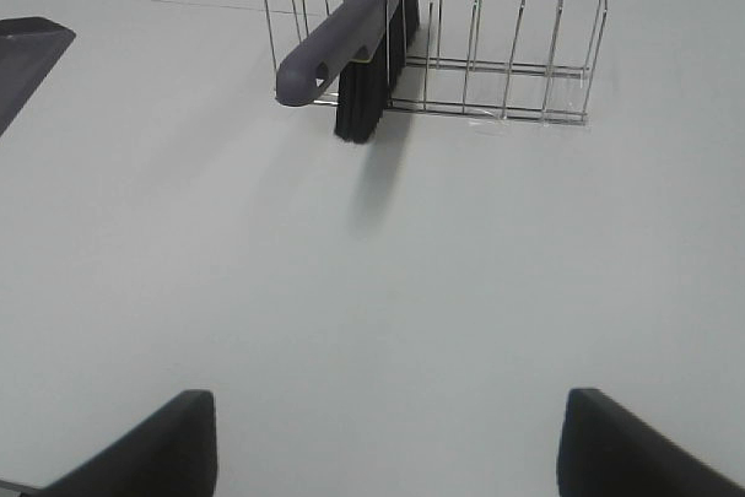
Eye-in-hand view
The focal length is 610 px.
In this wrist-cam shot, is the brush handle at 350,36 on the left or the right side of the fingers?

The brush handle at 350,36? left.

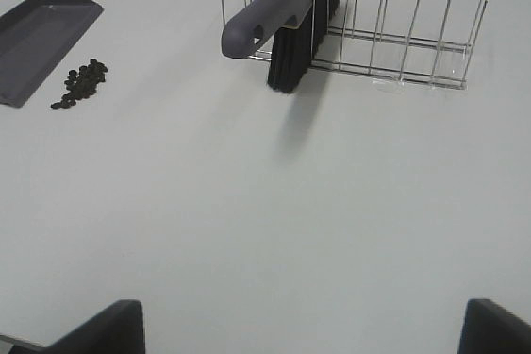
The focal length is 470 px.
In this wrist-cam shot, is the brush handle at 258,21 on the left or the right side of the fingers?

The brush handle at 258,21? left.

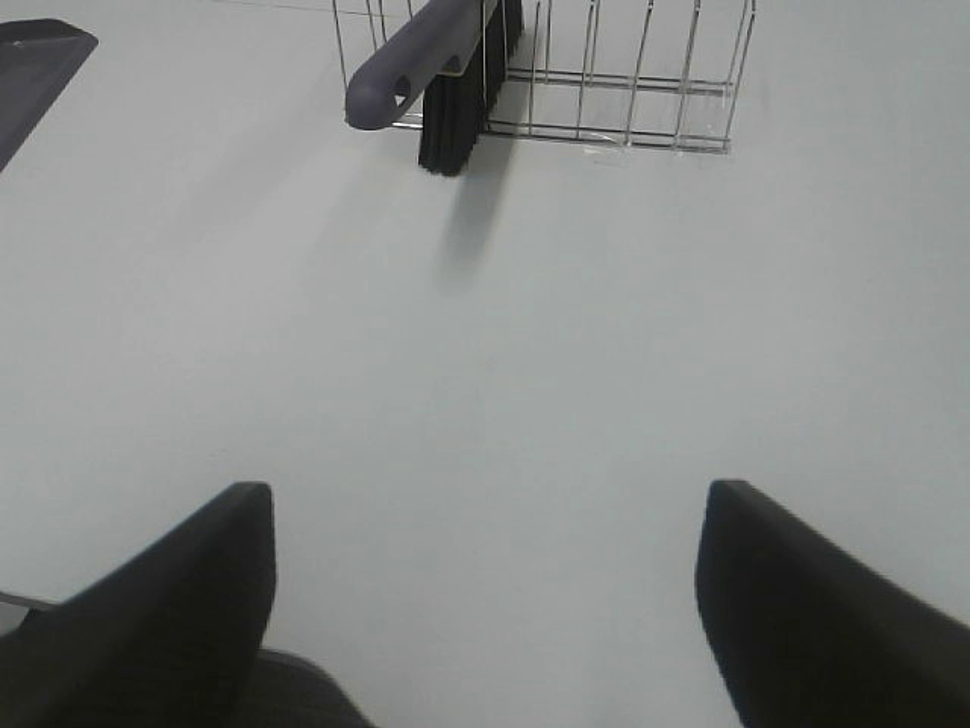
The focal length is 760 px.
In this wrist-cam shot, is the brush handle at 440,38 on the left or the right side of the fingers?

The brush handle at 440,38? left.

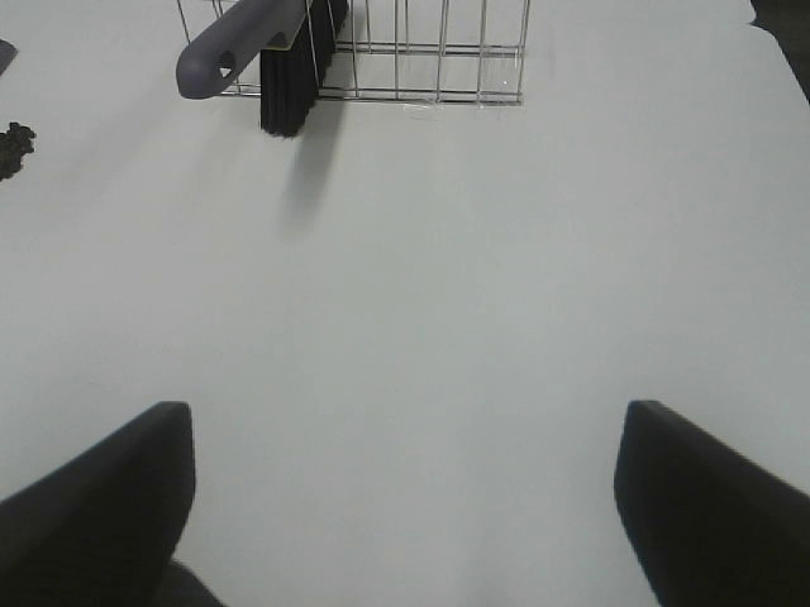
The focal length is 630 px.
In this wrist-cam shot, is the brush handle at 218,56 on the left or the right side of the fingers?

The brush handle at 218,56? left.

